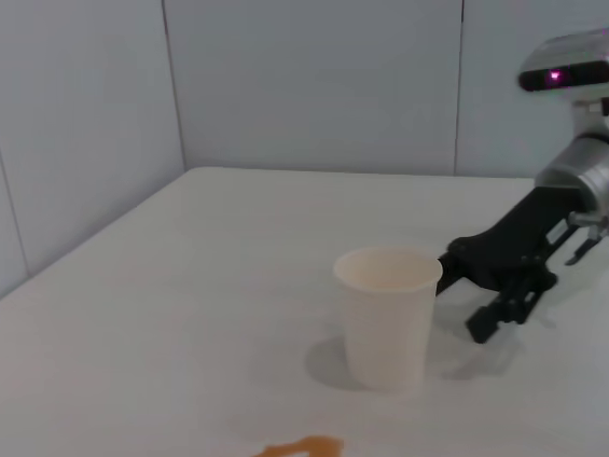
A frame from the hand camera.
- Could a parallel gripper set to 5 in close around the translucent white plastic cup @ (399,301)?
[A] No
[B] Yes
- B
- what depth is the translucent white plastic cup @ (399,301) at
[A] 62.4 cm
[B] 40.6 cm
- B
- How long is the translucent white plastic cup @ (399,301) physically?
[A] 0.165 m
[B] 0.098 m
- B
